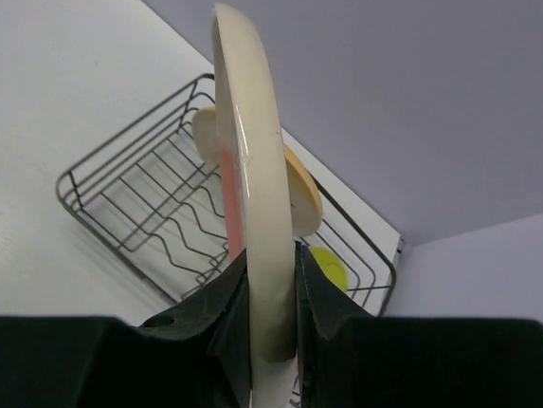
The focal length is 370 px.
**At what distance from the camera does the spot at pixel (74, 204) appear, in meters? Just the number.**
0.461

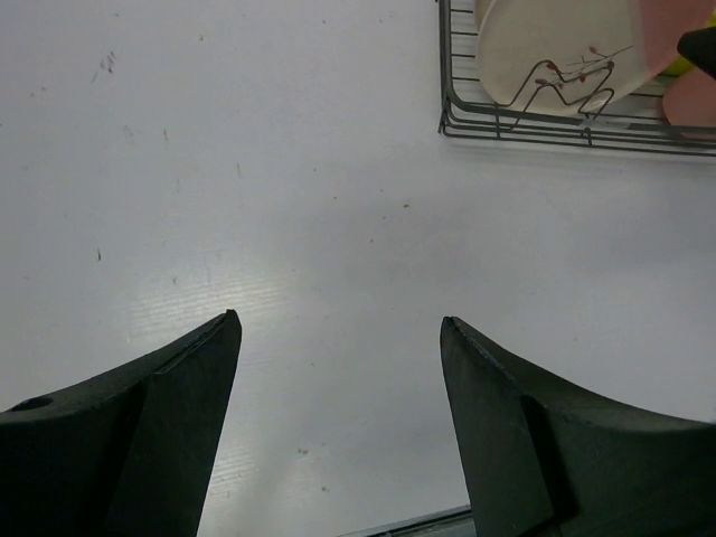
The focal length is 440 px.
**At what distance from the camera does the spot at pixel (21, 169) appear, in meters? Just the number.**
0.446

